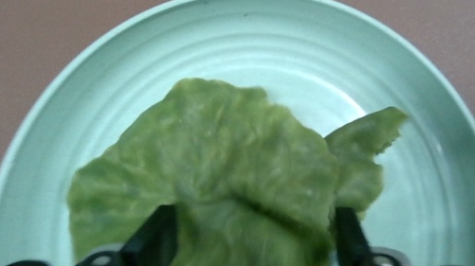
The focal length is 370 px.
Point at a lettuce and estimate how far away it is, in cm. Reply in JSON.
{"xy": [256, 184], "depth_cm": 14.9}
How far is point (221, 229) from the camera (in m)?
0.145
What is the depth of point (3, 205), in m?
0.148
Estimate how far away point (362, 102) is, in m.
0.201
